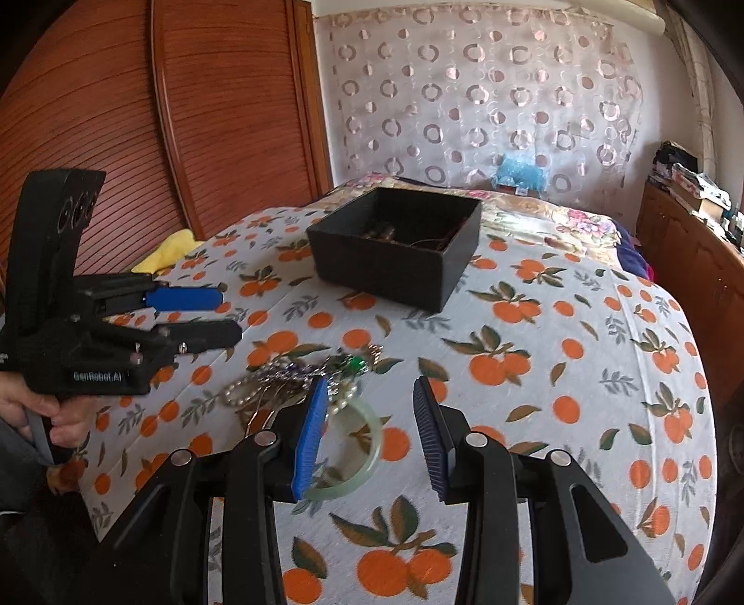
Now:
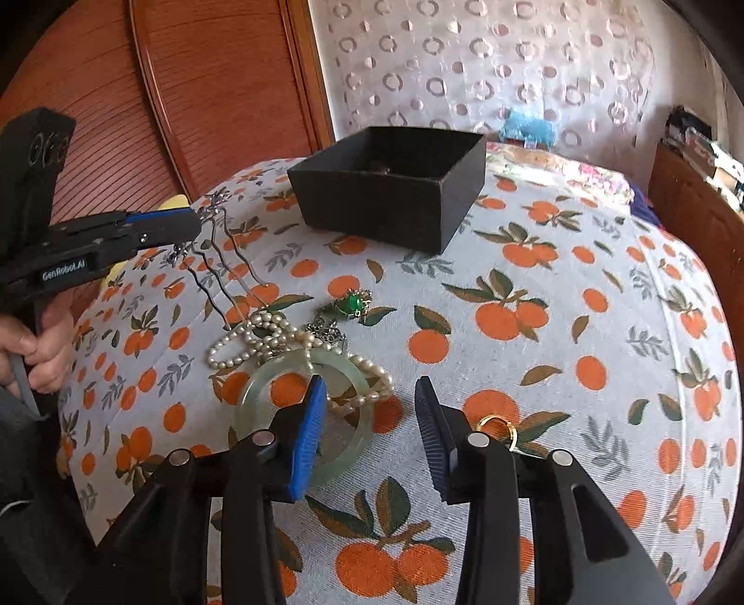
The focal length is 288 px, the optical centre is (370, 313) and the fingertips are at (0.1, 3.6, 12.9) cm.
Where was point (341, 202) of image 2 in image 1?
[354, 262]
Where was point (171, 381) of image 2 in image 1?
[195, 414]
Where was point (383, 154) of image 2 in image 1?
[388, 214]
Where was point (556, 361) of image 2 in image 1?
[536, 401]
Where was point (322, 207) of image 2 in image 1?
[335, 266]
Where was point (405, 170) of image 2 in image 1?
[409, 232]
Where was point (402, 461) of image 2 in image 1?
[411, 482]
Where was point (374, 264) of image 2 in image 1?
[382, 320]
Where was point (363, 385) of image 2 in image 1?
[376, 423]
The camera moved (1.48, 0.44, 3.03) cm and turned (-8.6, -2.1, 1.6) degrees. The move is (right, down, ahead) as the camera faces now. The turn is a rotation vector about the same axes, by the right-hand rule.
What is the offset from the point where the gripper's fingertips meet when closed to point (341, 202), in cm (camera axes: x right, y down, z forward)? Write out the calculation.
In image 1: (354, 262)
Lens distortion: too large to triangulate
Depth by eye ≈ 19.7 cm
Right of the camera ≈ -2.1 cm
Down from the camera ≈ -8.1 cm
From the fingertips = (right, down, depth) - fingertips = (-2.1, -8.1, 19.7) - (0.1, 3.6, 12.9) = (-2.2, -11.7, 6.8) cm
If I closed now, would that point be between the fingertips? no
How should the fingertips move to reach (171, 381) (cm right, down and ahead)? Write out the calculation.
In image 1: (195, 414)
Lens distortion: too large to triangulate
Depth by eye ≈ 15.4 cm
Right of the camera ≈ -13.3 cm
Down from the camera ≈ 4.5 cm
From the fingertips = (right, down, depth) - fingertips = (-13.3, 4.5, 15.4) - (0.1, 3.6, 12.9) = (-13.4, 0.9, 2.5) cm
If I closed now, would that point be between the fingertips? no
